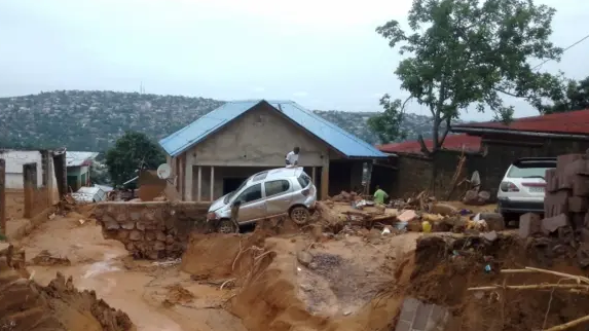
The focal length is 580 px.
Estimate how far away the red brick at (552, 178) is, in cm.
827.3
